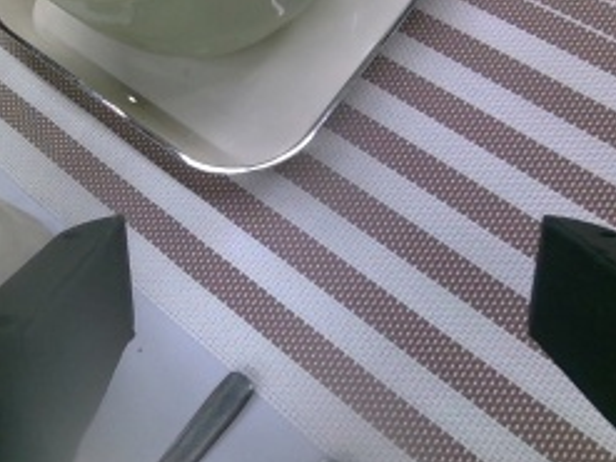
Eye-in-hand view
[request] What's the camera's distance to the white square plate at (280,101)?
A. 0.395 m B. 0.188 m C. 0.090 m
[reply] B.
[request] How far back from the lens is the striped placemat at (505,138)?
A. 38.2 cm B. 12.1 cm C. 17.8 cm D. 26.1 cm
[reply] C.
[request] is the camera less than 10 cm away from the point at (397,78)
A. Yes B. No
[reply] B.
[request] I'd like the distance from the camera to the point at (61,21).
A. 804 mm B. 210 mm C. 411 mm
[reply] B.
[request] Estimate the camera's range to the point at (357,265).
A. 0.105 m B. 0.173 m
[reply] B.
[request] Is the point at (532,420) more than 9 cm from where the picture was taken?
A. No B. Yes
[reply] B.
